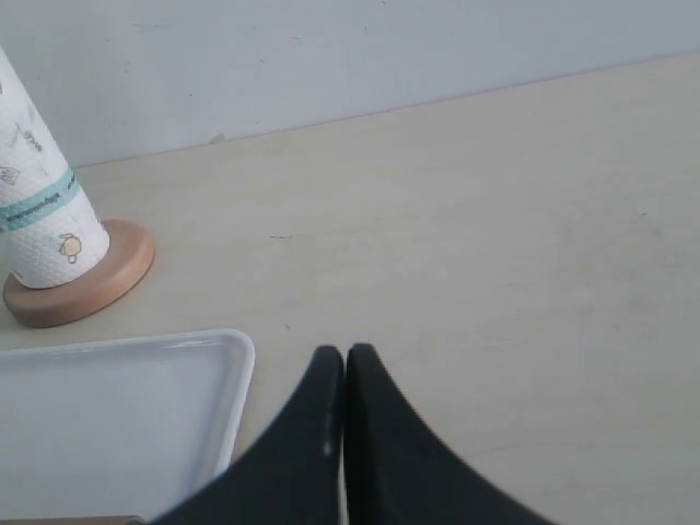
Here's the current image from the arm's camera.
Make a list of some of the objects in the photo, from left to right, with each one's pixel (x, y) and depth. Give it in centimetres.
- paper towel roll: [51, 234], 44.1 cm
- round wooden base: [129, 256], 48.3 cm
- white tray: [139, 426], 35.1 cm

